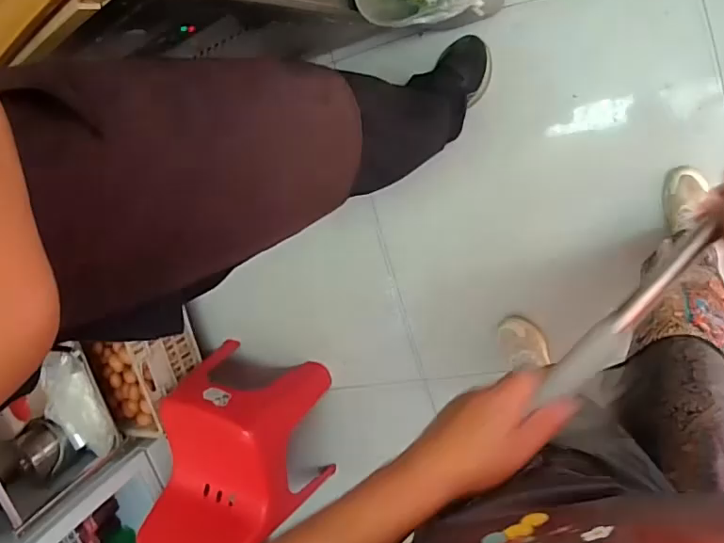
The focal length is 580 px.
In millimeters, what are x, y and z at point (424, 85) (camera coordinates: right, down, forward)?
(105, -342, 1017)

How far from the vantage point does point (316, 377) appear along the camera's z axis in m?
1.384

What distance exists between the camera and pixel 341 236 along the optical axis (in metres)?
1.393

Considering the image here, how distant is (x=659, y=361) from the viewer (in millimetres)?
588

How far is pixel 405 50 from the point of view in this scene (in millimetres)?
1172

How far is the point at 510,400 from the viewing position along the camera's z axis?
42.1 cm

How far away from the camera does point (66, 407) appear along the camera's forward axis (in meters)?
1.385

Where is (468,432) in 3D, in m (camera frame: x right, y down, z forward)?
(0.077, 0.118, 0.408)

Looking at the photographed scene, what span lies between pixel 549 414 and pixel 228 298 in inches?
49.76

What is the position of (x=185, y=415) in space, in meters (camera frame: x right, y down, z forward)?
(-0.448, 0.340, 1.361)

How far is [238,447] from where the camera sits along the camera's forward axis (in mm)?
1325

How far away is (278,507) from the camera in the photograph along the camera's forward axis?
4.424 feet

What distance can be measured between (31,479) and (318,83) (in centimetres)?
134.5

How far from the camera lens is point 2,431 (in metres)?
1.286
